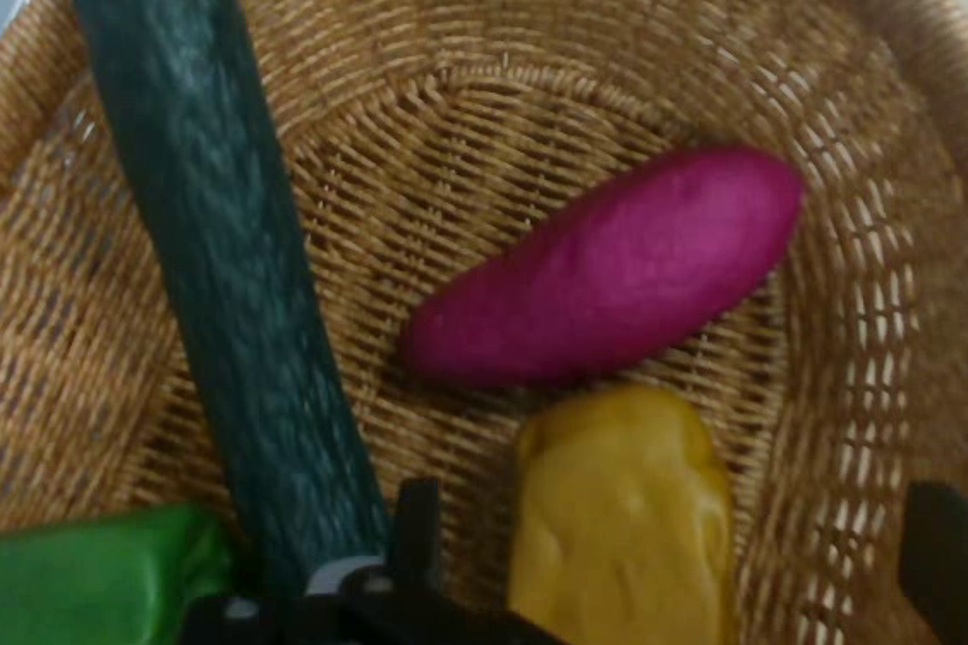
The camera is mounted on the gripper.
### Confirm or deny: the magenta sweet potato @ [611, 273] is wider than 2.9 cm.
Yes.

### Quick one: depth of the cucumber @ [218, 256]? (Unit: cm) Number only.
23.3

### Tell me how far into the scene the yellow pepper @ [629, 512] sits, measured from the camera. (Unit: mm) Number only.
238

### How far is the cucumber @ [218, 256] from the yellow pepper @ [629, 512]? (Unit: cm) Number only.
11.0

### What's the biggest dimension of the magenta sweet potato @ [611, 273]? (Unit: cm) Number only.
10.8

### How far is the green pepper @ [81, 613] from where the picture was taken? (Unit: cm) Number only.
23.6

